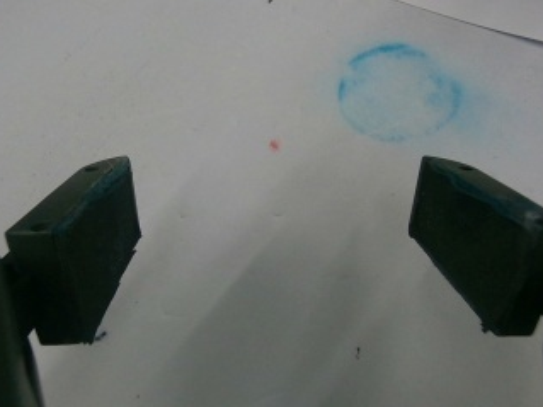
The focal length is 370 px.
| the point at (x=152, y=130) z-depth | 0.160 metres |
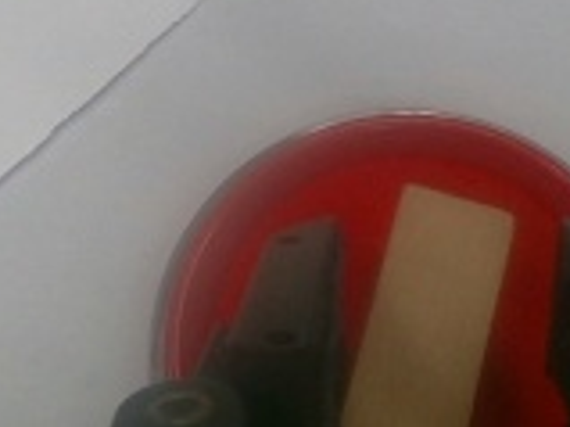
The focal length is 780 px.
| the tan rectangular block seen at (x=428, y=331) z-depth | 0.093 metres |
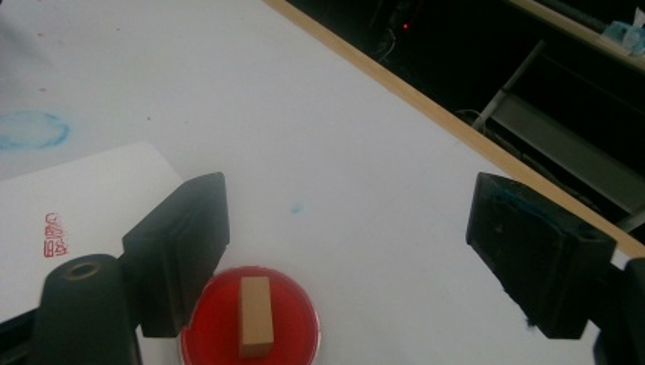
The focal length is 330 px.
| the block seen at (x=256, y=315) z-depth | 0.166 metres |
